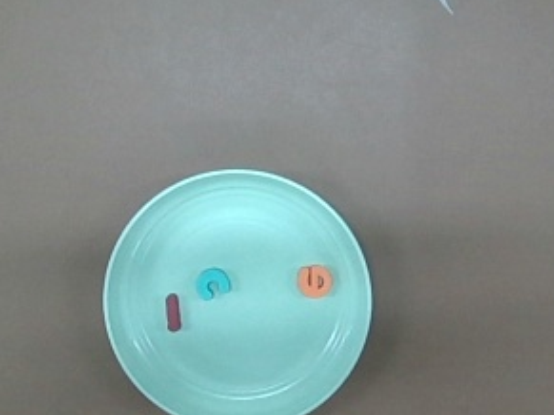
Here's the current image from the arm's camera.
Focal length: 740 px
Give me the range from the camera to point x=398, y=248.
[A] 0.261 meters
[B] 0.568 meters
B
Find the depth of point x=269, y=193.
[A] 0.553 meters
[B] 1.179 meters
A
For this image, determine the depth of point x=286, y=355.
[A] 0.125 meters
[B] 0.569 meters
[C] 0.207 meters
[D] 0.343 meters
B
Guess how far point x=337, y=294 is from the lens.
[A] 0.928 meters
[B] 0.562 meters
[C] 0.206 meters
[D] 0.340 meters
B
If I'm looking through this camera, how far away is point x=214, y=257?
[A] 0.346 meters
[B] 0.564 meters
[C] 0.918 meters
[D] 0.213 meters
B
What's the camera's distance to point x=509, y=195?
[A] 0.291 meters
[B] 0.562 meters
B
